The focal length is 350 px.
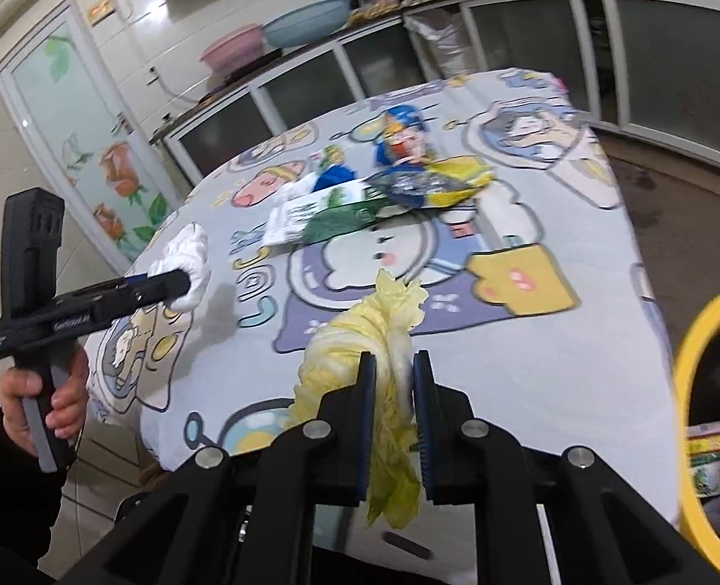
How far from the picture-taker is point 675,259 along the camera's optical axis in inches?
26.68

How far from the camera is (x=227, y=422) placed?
0.818 ft

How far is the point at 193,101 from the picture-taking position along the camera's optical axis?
170.4 centimetres

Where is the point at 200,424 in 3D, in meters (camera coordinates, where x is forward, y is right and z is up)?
(0.260, -0.137, -0.112)

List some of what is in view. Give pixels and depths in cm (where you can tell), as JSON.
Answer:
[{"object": "yellow-rimmed black bin", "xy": [695, 375]}, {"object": "yellow cabbage leaf", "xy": [371, 324], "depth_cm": 14.7}]

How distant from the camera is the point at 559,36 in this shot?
2.910ft

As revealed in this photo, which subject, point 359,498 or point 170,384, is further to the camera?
point 170,384

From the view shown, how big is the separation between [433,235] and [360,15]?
1937 mm

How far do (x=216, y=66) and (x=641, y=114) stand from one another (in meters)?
1.887

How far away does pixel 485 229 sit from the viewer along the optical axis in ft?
0.960

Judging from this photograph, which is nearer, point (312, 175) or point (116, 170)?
point (312, 175)

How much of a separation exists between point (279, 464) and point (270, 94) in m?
1.704

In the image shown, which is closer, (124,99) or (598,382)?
(598,382)

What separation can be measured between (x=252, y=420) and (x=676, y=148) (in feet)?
4.544

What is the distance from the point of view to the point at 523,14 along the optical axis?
0.940m

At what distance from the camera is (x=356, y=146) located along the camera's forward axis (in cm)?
55.4

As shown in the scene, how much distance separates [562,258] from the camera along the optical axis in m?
0.234

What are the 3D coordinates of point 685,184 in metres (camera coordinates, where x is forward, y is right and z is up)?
(0.800, 1.164, 0.376)
